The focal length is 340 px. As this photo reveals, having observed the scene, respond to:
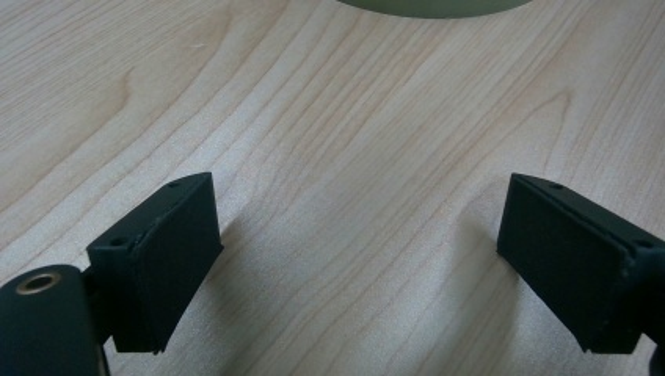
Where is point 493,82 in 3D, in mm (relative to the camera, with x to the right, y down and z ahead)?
(60, -40, 127)

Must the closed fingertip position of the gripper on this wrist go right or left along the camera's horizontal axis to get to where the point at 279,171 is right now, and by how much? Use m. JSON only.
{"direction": "left", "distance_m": 0.027}

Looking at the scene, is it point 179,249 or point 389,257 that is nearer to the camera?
point 179,249

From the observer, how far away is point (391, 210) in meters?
0.105

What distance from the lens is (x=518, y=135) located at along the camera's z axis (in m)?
0.117

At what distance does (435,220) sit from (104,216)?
0.101m

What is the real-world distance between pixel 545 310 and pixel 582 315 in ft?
0.094

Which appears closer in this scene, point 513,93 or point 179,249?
point 179,249

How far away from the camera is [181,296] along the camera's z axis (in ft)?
0.236

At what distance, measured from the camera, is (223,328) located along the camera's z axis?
9.0 centimetres

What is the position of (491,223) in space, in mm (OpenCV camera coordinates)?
(48, 11, 103)

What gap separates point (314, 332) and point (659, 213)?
0.364 ft

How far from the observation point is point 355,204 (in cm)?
10.6

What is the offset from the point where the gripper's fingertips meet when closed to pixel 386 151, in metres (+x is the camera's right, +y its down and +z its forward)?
(0.008, -0.020, 0.001)

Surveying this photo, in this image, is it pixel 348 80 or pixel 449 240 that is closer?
pixel 449 240

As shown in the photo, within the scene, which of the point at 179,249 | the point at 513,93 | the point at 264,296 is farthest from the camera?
the point at 513,93

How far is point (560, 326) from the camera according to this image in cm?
9.0

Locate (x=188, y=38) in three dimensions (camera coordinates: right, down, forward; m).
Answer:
(-0.058, -0.061, 0.137)

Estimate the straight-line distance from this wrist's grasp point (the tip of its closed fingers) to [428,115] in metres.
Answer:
0.042

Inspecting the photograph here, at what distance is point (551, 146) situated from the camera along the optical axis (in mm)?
115

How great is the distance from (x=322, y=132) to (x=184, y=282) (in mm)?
66

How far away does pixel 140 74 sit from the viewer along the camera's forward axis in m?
0.129

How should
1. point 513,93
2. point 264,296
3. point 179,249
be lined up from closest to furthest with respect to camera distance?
point 179,249, point 264,296, point 513,93

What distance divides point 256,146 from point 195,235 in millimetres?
45

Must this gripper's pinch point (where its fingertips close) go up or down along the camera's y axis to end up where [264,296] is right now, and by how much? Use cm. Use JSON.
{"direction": "down", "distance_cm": 2.3}

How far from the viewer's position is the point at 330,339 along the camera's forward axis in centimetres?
8.9

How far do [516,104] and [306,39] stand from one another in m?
0.084
